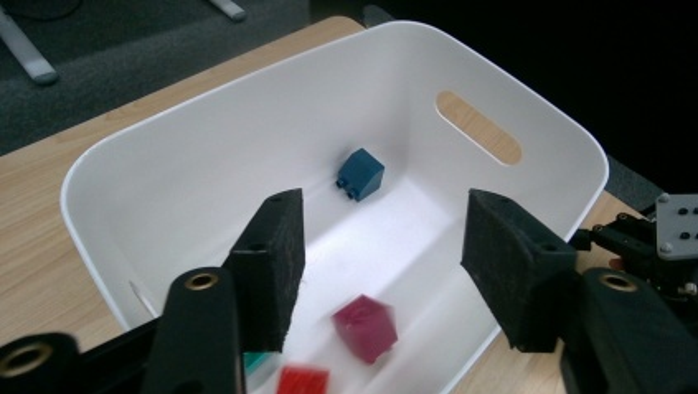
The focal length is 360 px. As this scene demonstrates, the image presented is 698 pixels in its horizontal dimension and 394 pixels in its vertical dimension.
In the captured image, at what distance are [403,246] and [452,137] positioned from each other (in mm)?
104

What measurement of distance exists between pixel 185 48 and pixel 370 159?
1.402 metres

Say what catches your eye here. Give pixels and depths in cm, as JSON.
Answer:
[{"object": "dark blue block", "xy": [358, 173], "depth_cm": 32.9}, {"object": "dark red block", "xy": [367, 327], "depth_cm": 25.6}]

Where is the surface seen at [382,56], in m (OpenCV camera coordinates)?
(0.025, -0.108, 0.276)

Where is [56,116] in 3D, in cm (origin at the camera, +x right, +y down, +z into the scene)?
(-94.5, -26.2, 115.3)

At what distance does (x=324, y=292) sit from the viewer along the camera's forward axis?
0.948 feet

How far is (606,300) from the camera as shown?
6.0 cm

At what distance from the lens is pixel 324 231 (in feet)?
1.044

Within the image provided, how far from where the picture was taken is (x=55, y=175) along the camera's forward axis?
316mm

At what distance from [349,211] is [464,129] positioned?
18.8 cm

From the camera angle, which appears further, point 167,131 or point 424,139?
point 424,139

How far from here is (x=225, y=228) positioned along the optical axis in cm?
28.6

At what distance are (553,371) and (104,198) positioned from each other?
0.337m

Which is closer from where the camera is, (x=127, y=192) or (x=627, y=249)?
(x=127, y=192)

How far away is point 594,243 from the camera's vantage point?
1.042ft

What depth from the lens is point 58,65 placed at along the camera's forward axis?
1273 millimetres

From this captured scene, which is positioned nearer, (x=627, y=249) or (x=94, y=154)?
(x=94, y=154)

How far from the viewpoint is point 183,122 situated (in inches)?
7.56
